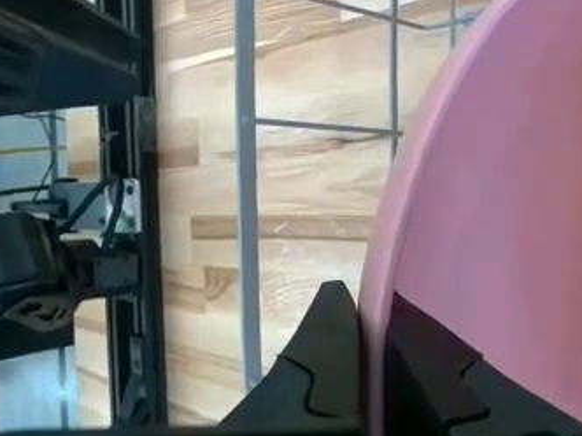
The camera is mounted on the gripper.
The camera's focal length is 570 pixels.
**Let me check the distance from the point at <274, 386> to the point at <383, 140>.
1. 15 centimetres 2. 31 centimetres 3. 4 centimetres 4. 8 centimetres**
2.

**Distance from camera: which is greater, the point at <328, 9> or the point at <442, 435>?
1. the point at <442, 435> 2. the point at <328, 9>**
2.

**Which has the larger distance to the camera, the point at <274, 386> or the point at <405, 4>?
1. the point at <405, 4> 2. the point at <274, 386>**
1.

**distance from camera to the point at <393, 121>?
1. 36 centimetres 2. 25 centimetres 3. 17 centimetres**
1.

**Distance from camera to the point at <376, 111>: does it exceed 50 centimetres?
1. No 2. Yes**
1.

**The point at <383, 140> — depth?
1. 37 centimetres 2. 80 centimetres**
1.

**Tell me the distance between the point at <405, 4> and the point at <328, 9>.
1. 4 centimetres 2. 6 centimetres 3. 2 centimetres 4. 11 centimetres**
2.

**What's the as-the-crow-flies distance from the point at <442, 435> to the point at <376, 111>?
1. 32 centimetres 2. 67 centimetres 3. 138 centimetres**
1.

